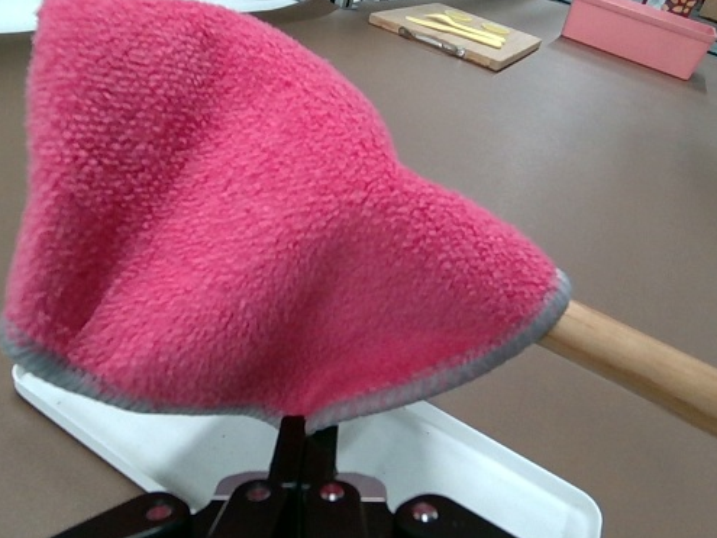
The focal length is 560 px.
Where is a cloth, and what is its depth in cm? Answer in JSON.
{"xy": [239, 202], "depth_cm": 13.1}
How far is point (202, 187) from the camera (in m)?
0.133
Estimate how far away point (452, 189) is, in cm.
49.3
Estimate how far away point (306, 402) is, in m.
0.148
